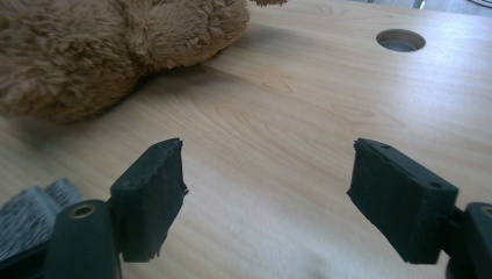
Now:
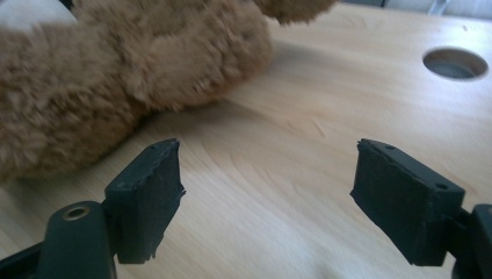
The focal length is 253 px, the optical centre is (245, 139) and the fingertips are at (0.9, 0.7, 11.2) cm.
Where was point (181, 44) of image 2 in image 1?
[175, 8]
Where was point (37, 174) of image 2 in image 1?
[54, 111]
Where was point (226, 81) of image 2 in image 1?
[212, 41]
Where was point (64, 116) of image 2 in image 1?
[79, 60]
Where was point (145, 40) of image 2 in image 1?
[145, 7]
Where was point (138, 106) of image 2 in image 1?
[138, 64]
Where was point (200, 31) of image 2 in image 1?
out of view
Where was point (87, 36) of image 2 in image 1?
[99, 0]
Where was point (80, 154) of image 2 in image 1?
[89, 100]
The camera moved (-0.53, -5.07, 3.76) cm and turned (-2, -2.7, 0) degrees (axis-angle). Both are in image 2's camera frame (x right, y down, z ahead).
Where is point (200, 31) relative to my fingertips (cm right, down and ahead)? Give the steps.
Same point in image 1: out of view, so can't triangulate
Estimated depth ≈ 18.6 cm
Right of the camera = (x - centre x) * depth / focal length = (200 - 245) * 18.6 / 253 = -3.3 cm
Down from the camera = (y - centre y) * depth / focal length = (31 - 139) * 18.6 / 253 = -7.9 cm
Offset = (right, down, depth) - fingertips = (-3.3, -7.9, 18.6) - (0.9, 0.7, 11.2) = (-4.2, -8.6, 7.4) cm
Would the fingertips close on that exact spot? no
